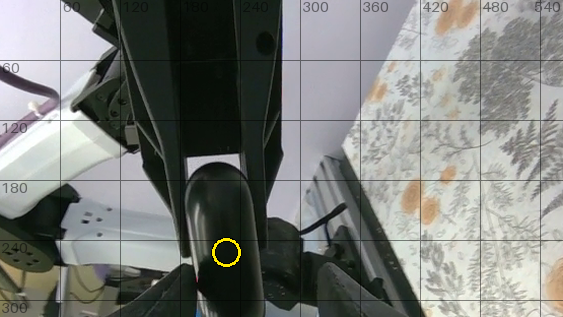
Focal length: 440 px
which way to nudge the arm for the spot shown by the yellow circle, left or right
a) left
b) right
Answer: a
